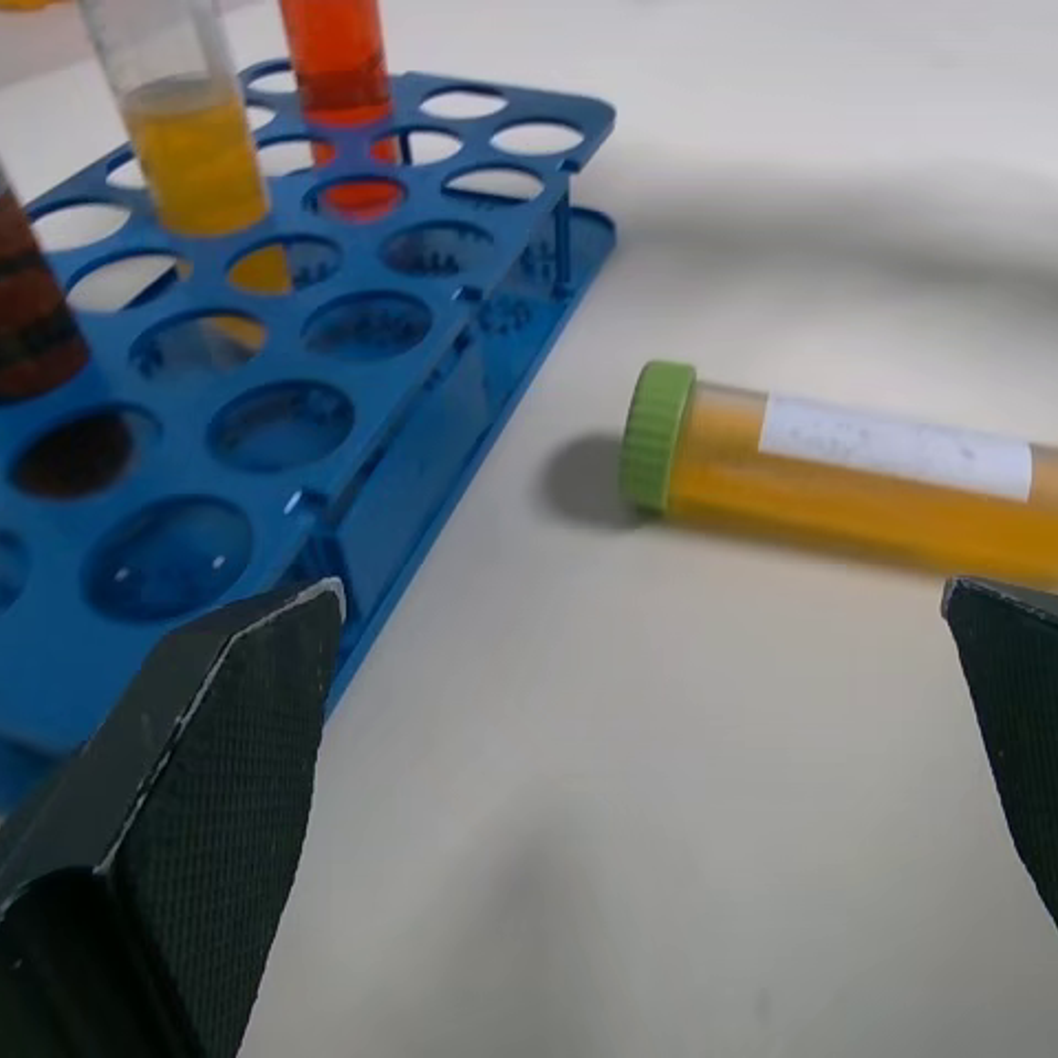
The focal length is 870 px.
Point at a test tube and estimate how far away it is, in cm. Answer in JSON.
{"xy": [792, 468], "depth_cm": 19.5}
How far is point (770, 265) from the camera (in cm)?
28.4
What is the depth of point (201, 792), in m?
0.066
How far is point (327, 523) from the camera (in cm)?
16.6
